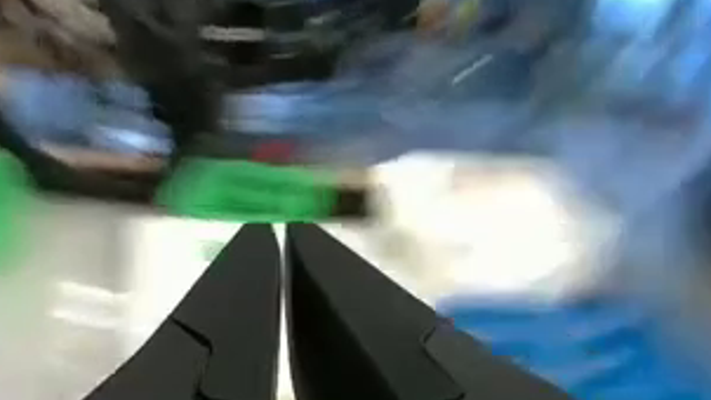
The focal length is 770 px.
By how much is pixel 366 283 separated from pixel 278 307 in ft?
0.038

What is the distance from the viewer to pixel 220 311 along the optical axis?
76 millimetres

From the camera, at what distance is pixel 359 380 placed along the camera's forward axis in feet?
0.239

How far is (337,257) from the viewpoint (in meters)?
0.094

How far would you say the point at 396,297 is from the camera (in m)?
0.084

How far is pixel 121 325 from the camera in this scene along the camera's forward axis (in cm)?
52.3

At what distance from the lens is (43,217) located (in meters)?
0.694

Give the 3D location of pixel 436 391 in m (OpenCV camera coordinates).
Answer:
(0.006, 0.015, 0.065)

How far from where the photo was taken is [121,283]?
588mm

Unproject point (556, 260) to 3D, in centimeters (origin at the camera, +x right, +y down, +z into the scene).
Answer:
(14.1, 4.2, 59.0)

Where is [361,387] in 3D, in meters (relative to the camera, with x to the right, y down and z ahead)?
(0.000, 0.017, 0.073)

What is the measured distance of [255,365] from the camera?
6.7 cm

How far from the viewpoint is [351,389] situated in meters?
0.076
